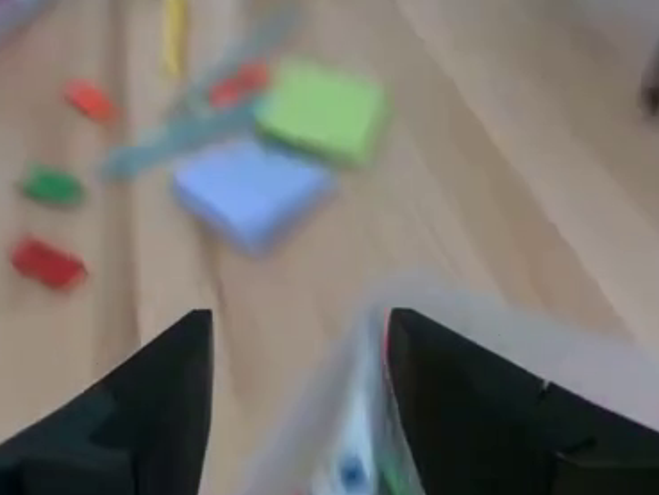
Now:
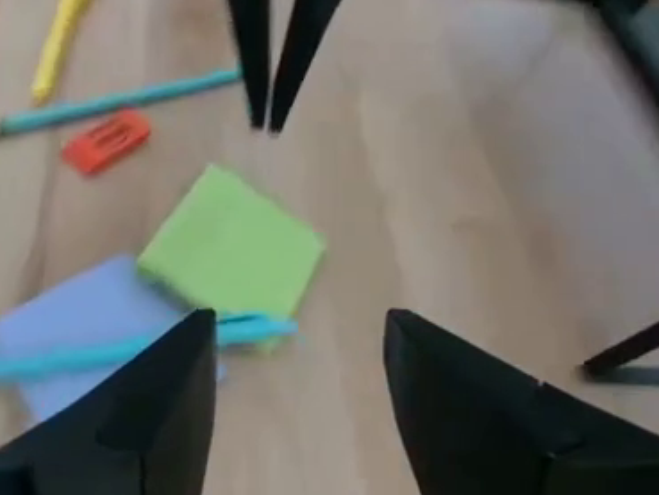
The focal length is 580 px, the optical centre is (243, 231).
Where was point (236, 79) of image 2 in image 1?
[299, 22]
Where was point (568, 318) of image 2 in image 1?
[628, 85]
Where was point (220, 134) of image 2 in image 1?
[298, 57]
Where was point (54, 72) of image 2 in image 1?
[175, 57]
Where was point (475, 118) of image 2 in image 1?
out of view
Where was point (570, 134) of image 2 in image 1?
out of view
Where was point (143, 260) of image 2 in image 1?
[258, 124]
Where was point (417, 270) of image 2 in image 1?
[476, 90]
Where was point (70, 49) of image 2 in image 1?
[182, 44]
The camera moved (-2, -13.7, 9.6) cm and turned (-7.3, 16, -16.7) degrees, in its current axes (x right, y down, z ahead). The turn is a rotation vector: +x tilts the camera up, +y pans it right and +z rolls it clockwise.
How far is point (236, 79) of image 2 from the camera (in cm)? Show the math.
Same point in image 1: (299, 22)
Lens distortion: small
Without the rotation = (299, 22) rotated by (7.3, -16, 16.7) degrees = (209, -62)
Parallax in y = -62 - 79 = -141 px
Pixels from centre = -62 - 231 = -293 px
Depth = (focal length * move down - pixels from centre * move ahead) / parallax = (580 * (-13.7) - (-293) * 9.6) / (-141) = (-7946 - (-2812.8)) / (-141) = -5133.2 / (-141) = 36.4 cm
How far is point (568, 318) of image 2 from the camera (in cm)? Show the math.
Same point in image 1: (628, 85)
Lens distortion: small
Without the rotation = (628, 85) rotated by (7.3, -16, 16.7) degrees = (467, 114)
Parallax in y = 114 - 318 = -204 px
Pixels from centre = 114 - 231 = -117 px
Depth = (focal length * move down - pixels from centre * move ahead) / parallax = (580 * (-13.7) - (-117) * 9.6) / (-204) = (-7946 - (-1123.2)) / (-204) = -6822.8 / (-204) = 33.4 cm
